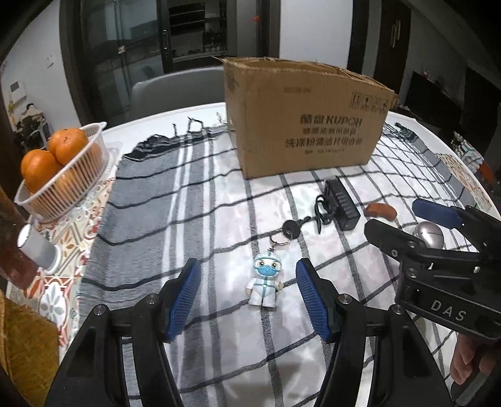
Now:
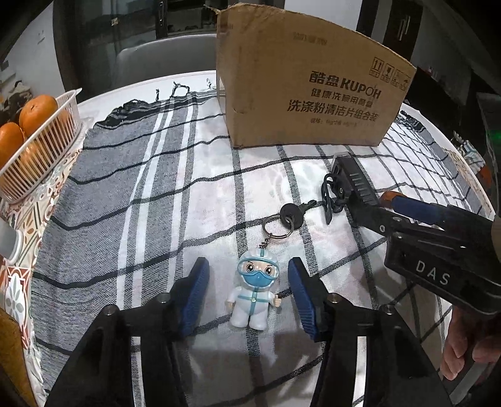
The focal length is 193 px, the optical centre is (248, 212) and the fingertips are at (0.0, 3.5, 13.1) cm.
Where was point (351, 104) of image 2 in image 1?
[336, 134]
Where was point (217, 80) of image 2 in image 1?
[227, 119]
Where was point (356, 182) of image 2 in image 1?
[341, 199]
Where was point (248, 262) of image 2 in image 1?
[260, 260]
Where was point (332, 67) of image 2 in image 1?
[317, 109]
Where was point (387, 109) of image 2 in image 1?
[370, 132]
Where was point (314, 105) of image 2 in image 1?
[306, 140]
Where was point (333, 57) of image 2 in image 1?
[317, 100]
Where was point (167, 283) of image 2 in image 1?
[203, 280]
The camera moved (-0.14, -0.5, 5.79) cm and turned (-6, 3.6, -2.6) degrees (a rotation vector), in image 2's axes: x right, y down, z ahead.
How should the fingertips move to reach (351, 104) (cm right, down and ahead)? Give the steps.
Match in image 1: (336, 134)
Lens distortion: too large to triangulate
Depth ~ 16.8 cm
Right of the camera ~ 11.5 cm
Down from the camera ~ -12.2 cm
Offset = (right, down, depth) - fingertips = (11.5, -12.2, 16.8) - (0.0, 3.5, 13.1) = (11.5, -15.7, 3.7) cm
If I closed now, would that point be between the fingertips? no
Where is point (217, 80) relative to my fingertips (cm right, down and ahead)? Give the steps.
Match in image 1: (227, 119)
Lens distortion: too large to triangulate
Depth ~ 23.3 cm
Right of the camera ~ -4.5 cm
Down from the camera ~ -19.5 cm
Offset = (right, down, depth) - fingertips = (-4.5, -19.5, 23.3) - (0.0, 3.5, 13.1) = (-4.5, -23.0, 10.2) cm
If I closed now, would that point be between the fingertips? no
